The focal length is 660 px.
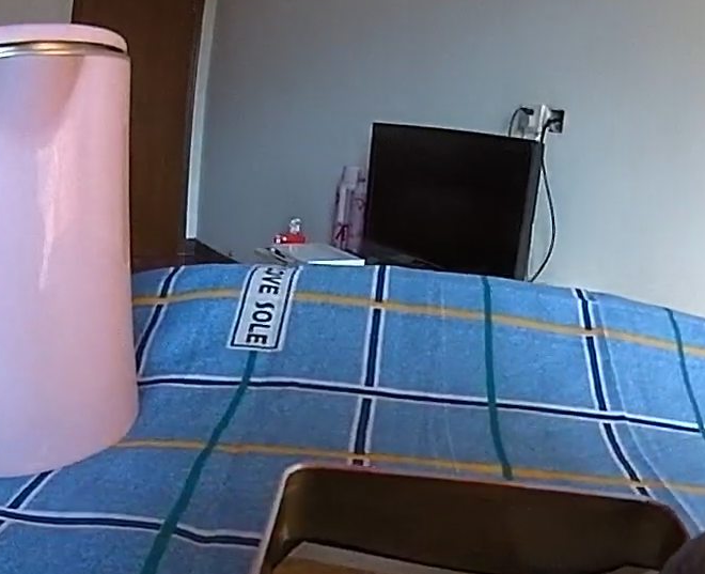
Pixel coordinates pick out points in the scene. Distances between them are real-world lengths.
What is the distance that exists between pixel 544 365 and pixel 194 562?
0.28m

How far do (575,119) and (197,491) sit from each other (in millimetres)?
1695

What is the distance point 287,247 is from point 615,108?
128.3 centimetres

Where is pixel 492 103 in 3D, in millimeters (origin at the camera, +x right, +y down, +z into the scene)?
(427, -602, 2001)

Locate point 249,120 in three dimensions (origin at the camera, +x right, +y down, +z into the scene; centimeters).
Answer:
(-58.9, -98.3, 367.8)

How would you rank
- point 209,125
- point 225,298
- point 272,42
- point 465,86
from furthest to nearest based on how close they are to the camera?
1. point 209,125
2. point 272,42
3. point 465,86
4. point 225,298

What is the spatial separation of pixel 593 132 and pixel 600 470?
151.9 centimetres

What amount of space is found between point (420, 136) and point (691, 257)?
0.93m

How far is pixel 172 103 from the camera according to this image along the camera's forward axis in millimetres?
4230

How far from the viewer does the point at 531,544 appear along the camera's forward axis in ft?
0.75

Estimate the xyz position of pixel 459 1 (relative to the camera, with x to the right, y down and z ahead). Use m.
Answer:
(0.343, -1.016, 2.111)

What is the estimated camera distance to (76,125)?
0.28 m

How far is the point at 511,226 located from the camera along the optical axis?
67.04 inches

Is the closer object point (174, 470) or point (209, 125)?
point (174, 470)

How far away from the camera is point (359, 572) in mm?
227

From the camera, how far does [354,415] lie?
37.6 centimetres

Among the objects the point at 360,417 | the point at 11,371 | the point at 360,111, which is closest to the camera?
the point at 11,371

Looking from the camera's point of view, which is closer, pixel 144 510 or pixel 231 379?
pixel 144 510

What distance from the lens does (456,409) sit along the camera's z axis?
39.1 centimetres

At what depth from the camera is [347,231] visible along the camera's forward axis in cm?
254.2

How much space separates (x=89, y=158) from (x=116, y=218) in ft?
0.14

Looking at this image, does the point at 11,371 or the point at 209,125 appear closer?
the point at 11,371

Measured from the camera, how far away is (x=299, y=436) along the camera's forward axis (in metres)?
0.34
